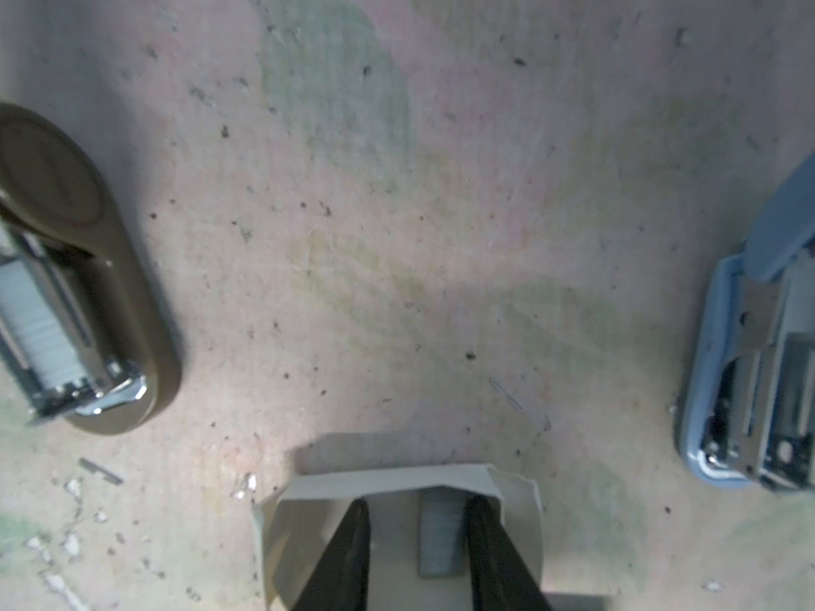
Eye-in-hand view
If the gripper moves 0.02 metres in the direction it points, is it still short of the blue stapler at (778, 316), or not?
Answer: no
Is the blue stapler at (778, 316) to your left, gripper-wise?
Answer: no
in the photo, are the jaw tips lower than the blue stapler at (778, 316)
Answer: yes
